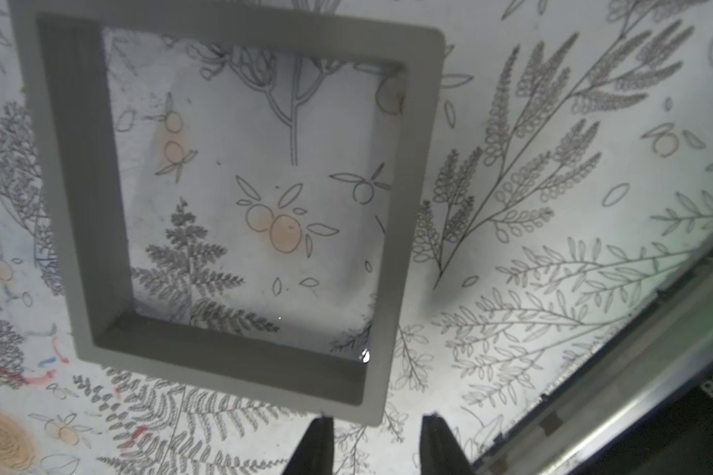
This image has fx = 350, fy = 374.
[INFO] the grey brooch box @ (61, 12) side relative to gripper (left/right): left
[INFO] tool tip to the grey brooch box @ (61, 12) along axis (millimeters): 38
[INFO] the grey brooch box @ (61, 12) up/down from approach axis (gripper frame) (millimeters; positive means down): -96
